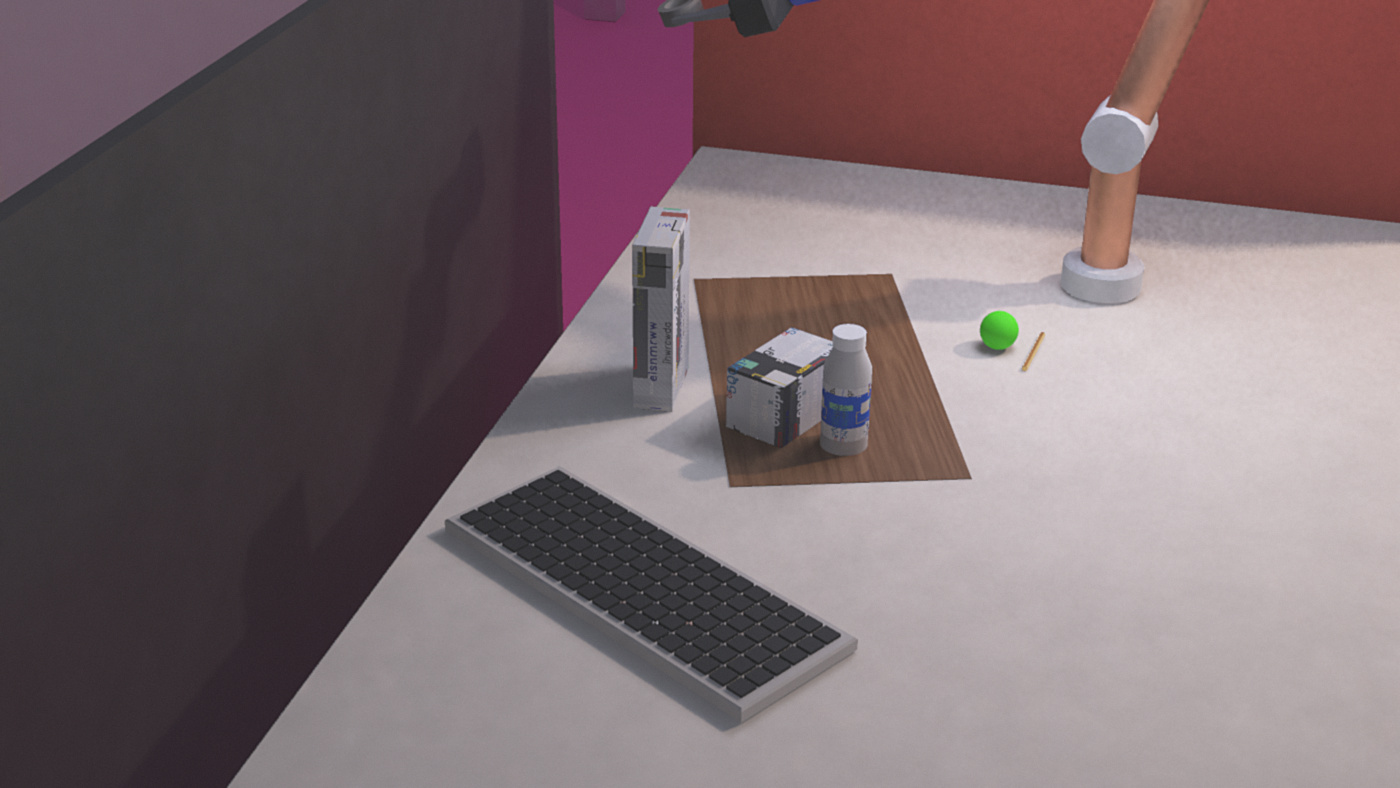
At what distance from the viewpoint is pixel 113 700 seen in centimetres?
155.0

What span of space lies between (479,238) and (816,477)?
0.709 meters

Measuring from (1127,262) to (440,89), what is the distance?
2.535 feet

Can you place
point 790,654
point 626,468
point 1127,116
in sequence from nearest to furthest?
point 790,654 < point 626,468 < point 1127,116

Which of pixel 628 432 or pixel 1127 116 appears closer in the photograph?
pixel 628 432

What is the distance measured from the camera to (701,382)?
1847mm

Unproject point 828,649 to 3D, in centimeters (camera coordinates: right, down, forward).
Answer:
(10.0, 19.8, 144.5)

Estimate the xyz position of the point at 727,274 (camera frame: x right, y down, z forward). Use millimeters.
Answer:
(30, -132, 2064)

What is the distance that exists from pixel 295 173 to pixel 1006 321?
71.6 cm

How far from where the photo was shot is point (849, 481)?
168.5 centimetres

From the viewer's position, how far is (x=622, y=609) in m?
1.483

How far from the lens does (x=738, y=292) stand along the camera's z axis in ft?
6.633

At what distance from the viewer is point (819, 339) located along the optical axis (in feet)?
5.861

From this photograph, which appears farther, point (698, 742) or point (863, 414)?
point (863, 414)

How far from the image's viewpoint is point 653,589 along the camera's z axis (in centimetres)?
150.8

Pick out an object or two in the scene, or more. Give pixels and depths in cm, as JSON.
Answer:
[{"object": "keyboard", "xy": [653, 591], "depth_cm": 150.5}, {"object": "box", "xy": [778, 388], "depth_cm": 170.7}]

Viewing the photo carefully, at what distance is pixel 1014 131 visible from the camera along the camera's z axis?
2.275 metres

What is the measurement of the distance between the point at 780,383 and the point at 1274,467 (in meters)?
0.461
